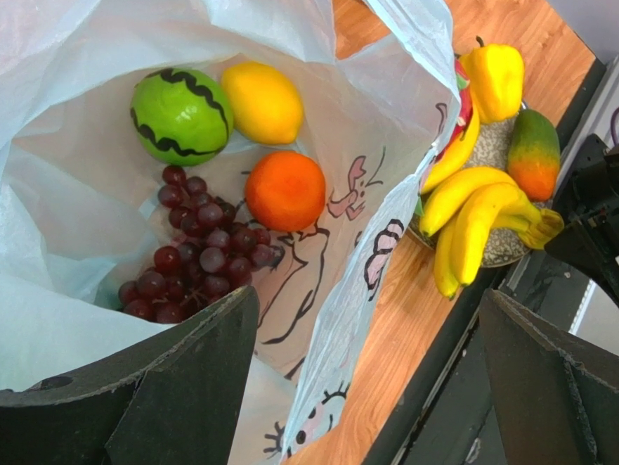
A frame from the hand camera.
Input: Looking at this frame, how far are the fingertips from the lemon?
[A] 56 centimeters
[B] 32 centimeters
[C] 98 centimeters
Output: B
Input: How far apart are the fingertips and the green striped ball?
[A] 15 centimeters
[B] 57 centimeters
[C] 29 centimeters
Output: C
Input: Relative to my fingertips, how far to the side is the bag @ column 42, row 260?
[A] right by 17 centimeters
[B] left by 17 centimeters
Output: B
